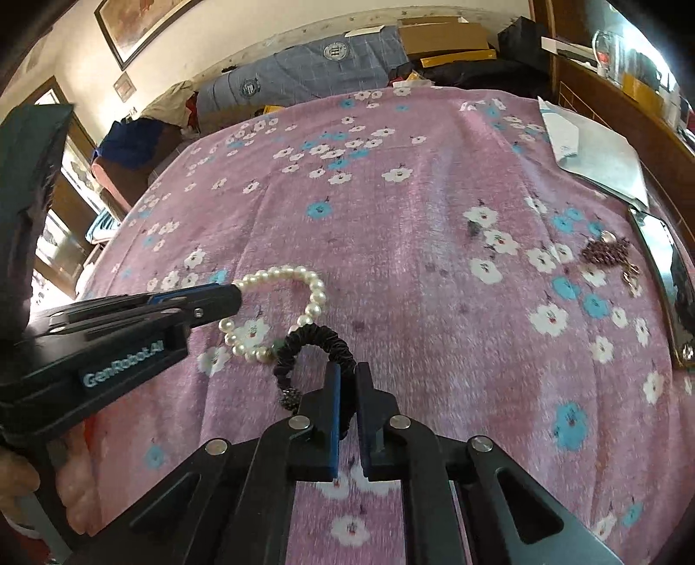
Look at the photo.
Q1. In this picture, how far from the camera is the spot at (208, 390)?
A1. 15.6cm.

Q2. In this picture, how far from the camera is the spot at (376, 279)?
A2. 16.6cm.

Q3. In this picture, how far from the camera is the spot at (392, 428)?
A3. 7.5cm.

Q4. In this picture, how far from the camera is the spot at (318, 430)?
A4. 7.6cm.

